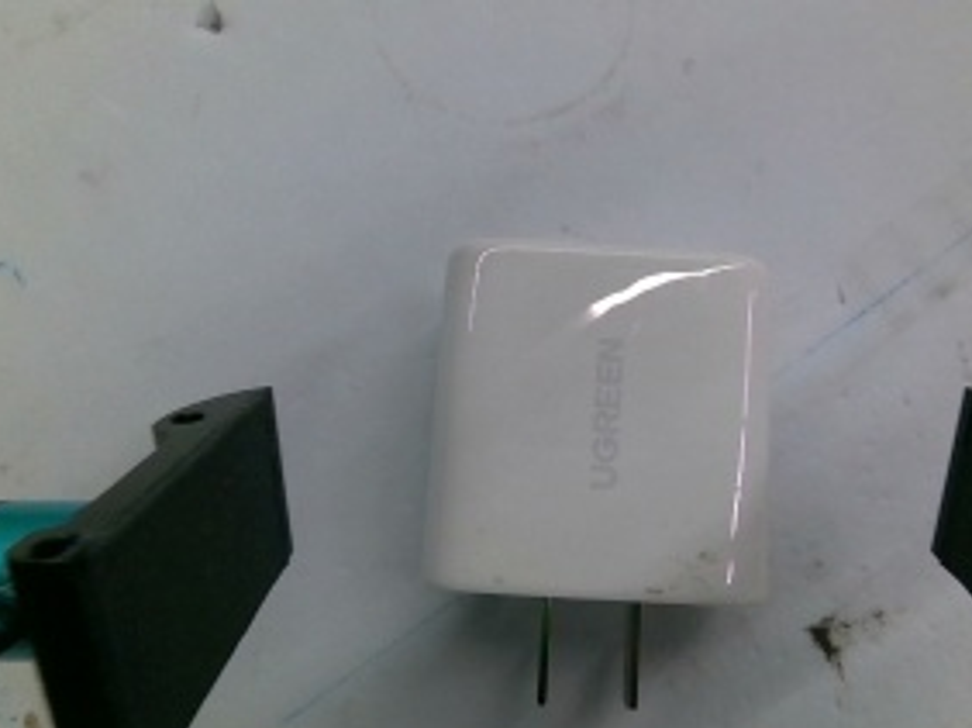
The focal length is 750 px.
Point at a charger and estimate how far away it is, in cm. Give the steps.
Pixel: (598, 429)
Opposite edges: (431, 468), (762, 481)
Size in the image = sqrt((762 - 431)**2 + (481 - 468)**2) = 331 px
Actual size ~ 4.4 cm
Distance = focal length * actual size / size in the image = 750 * 4.4 / 331 = 10.0 cm
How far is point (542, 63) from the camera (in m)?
0.140
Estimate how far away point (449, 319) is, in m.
0.103
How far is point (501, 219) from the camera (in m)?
0.134
